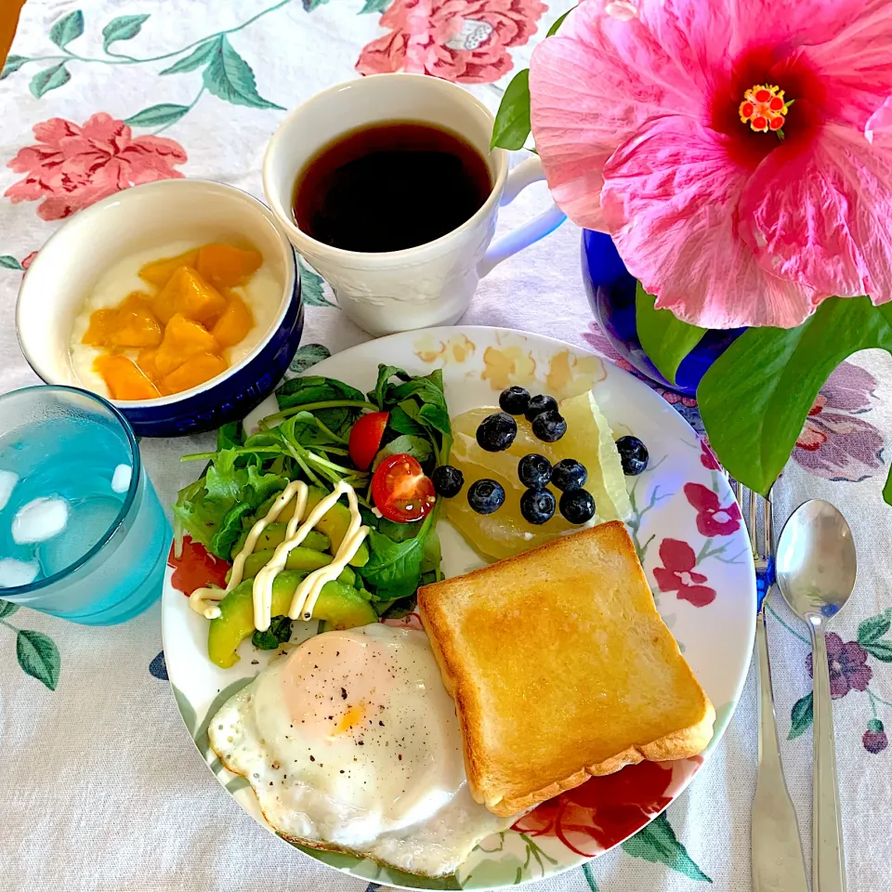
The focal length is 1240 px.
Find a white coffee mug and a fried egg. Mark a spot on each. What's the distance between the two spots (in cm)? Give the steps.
White coffee mug: at (408, 268), depth ≈ 51.0 cm
Fried egg: at (359, 750), depth ≈ 50.3 cm
Gap across the image ≈ 19.8 cm
Depth gap = 51.0 - 50.3 = 0.7 cm
Distance = √(gap across the image² + depth gap²) = √(19.8² + 0.7²) = 19.8 cm
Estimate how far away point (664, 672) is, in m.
0.50
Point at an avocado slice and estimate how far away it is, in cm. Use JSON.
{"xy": [283, 592], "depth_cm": 52.1}
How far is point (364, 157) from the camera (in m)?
0.56
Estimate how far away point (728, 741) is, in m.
0.50
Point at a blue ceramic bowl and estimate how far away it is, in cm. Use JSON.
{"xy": [144, 235], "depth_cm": 58.2}
